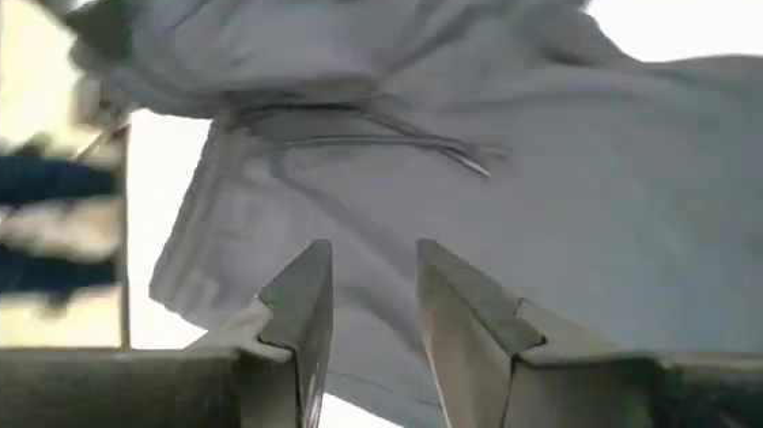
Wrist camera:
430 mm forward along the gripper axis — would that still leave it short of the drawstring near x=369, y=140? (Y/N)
N

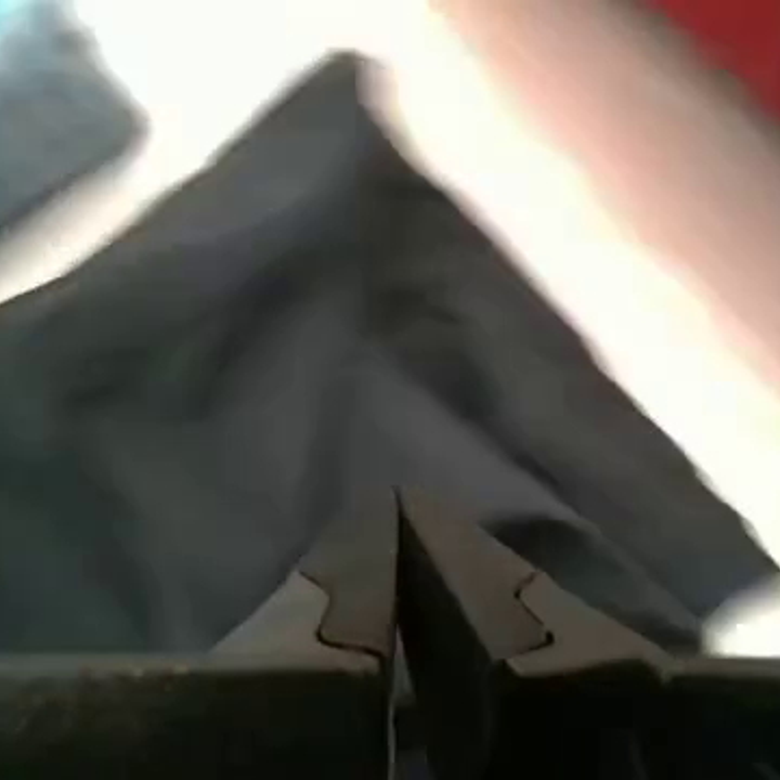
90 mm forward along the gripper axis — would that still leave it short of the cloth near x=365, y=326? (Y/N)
Y

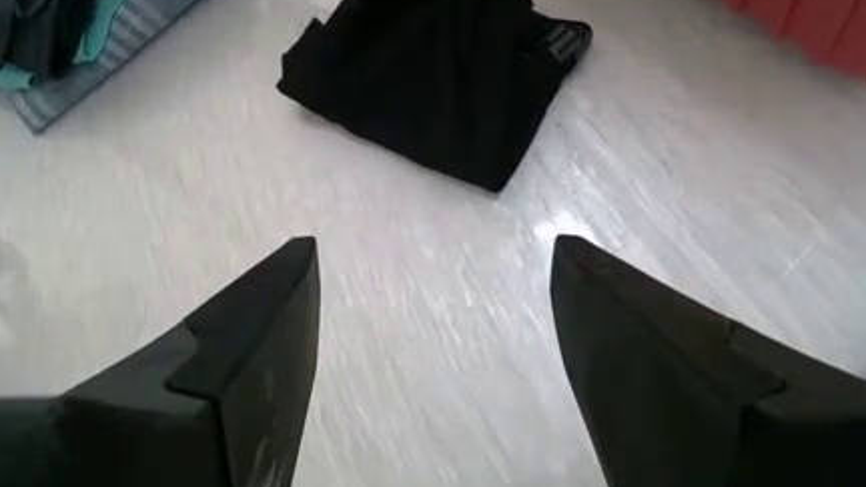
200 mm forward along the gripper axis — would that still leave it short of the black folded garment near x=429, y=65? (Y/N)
Y

